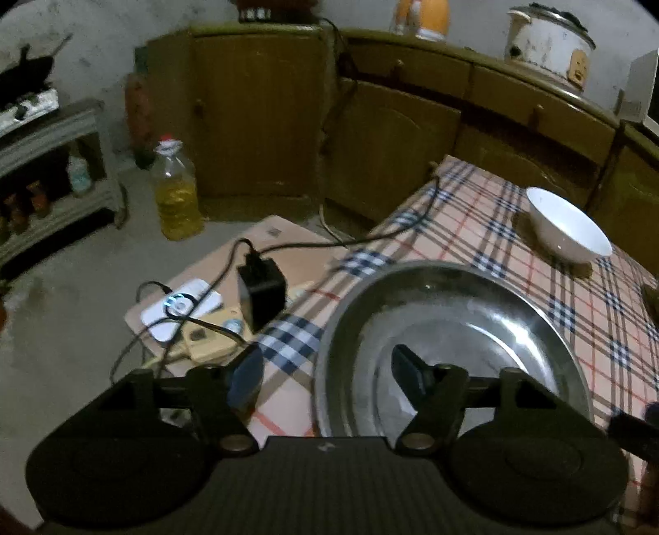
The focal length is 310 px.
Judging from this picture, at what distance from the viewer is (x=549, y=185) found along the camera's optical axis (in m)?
0.58

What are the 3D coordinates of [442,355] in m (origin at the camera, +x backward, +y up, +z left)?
(-0.206, -0.053, -0.081)

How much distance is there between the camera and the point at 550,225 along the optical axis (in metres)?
0.29

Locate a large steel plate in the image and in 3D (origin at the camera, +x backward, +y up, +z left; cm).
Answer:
[466,325], at (-22.5, -3.5, -10.8)

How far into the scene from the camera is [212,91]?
0.73 metres

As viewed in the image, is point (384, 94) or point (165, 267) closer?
point (384, 94)

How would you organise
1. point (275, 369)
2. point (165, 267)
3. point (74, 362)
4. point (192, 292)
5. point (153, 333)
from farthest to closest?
point (165, 267), point (74, 362), point (192, 292), point (153, 333), point (275, 369)

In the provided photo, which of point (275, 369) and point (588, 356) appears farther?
point (588, 356)

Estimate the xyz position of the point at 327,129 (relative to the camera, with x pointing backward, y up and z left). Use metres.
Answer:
(-0.884, 0.475, 0.003)

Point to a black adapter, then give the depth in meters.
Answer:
(262, 292), 0.280 meters

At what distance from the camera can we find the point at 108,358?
0.61m

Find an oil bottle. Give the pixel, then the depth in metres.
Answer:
(175,194), 0.871 metres

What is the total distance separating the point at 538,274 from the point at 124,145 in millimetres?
1910

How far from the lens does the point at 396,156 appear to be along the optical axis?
795mm

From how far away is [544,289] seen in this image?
28.6 centimetres

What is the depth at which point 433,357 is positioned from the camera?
20.4cm

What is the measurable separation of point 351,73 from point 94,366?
3.455 ft

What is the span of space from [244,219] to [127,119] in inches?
38.16

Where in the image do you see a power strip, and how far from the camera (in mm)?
(206, 333), 319 mm

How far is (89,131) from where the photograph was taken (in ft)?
2.35

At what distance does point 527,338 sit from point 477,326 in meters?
0.05
